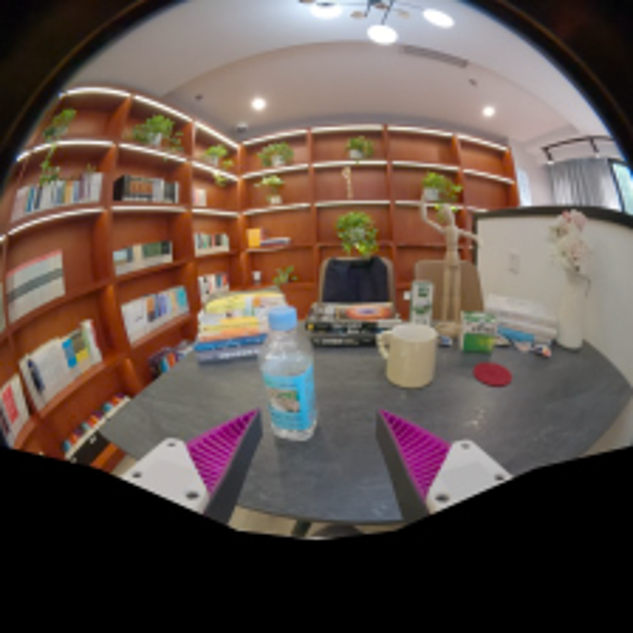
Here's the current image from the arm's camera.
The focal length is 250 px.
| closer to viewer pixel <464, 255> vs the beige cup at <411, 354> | the beige cup at <411, 354> |
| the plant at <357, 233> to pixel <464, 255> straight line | 1191 mm |
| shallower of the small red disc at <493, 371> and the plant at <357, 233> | the small red disc |
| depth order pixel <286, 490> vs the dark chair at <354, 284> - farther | the dark chair at <354, 284> |
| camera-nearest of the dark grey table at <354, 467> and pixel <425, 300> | the dark grey table at <354, 467> |
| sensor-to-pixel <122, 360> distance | 1083 mm |
